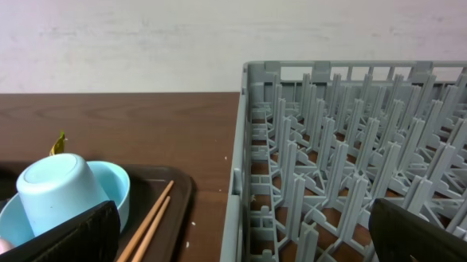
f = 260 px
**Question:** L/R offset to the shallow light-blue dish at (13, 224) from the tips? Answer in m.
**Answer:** 0.219 meters to the left

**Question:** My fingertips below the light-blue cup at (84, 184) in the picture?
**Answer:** yep

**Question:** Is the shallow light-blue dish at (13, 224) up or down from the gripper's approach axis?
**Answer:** down

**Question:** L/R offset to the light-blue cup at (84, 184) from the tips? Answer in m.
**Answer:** 0.149 meters to the left

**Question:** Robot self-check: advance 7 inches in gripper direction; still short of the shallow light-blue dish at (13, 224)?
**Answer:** nope

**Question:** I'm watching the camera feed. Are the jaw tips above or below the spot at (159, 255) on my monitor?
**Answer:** above

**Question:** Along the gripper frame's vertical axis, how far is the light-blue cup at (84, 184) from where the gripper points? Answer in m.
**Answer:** 0.081 meters down

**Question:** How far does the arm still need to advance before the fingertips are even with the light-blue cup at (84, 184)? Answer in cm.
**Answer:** 13.0 centimeters

